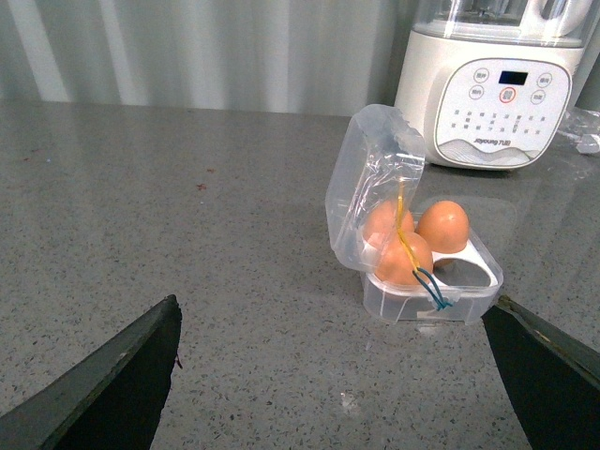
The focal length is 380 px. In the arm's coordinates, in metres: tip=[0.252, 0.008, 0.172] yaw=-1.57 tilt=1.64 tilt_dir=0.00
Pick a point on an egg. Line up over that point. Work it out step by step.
Egg: pixel (442, 225)
Spot straight below the gripper: below the picture
Error right in the picture ≈ 0.106 m
Error up in the picture ≈ 0.180 m
Picture right, in the arm's axes = (cos(yaw), sin(yaw)) = (cos(-1.57), sin(-1.57)) = (0.001, -1.000)
Picture up, in the arm's axes = (-sin(yaw), cos(yaw)) = (1.000, 0.001)
Move = error right · picture right + error up · picture up = 0.106 · (0.001, -1.000) + 0.180 · (1.000, 0.001) = (0.180, -0.106) m
Target = tip + move = (0.252, 0.008) + (0.180, -0.106) = (0.432, -0.098) m
Distance to move = √(0.180² + (-0.106)²) = 0.209 m
Already lined up (within 0.02 m)? 0.209 ≥ 0.02, so no
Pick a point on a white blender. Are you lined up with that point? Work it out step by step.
White blender: pixel (490, 65)
Spot straight below the gripper: below the picture
Error right in the picture ≈ 0.212 m
Error up in the picture ≈ 0.383 m
Picture right, in the arm's axes = (cos(yaw), sin(yaw)) = (cos(-1.57), sin(-1.57)) = (0.001, -1.000)
Picture up, in the arm's axes = (-sin(yaw), cos(yaw)) = (1.000, 0.001)
Move = error right · picture right + error up · picture up = 0.212 · (0.001, -1.000) + 0.383 · (1.000, 0.001) = (0.383, -0.212) m
Target = tip + move = (0.252, 0.008) + (0.383, -0.212) = (0.635, -0.204) m
Distance to move = √(0.383² + (-0.212)²) = 0.438 m
Lined up (within 0.02 m)? 0.438 ≥ 0.02, so no
